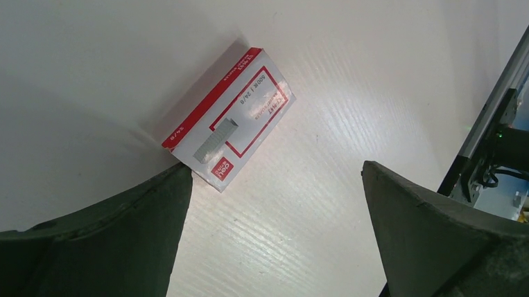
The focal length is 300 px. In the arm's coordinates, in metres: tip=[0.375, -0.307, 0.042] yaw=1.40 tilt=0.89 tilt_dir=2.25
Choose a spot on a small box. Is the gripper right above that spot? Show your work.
Small box: pixel (215, 140)
Where the gripper would land: (253, 158)
Error right in the image ≈ -0.023 m
Error up in the image ≈ 0.013 m
Image right, in the arm's axes = (cos(yaw), sin(yaw)) = (cos(1.40), sin(1.40)) = (0.170, 0.985)
Image up, in the arm's axes = (-sin(yaw), cos(yaw)) = (-0.985, 0.170)
Move = error right × image right + error up × image up = -0.023 × (0.170, 0.985) + 0.013 × (-0.985, 0.170) = (-0.017, -0.020) m
Target = tip + move = (0.375, -0.307) + (-0.017, -0.020) = (0.358, -0.327) m
Length of the move = √((-0.017)² + (-0.020)²) = 0.026 m
Lined up (within 0.02 m)? 0.026 ≥ 0.02, so no
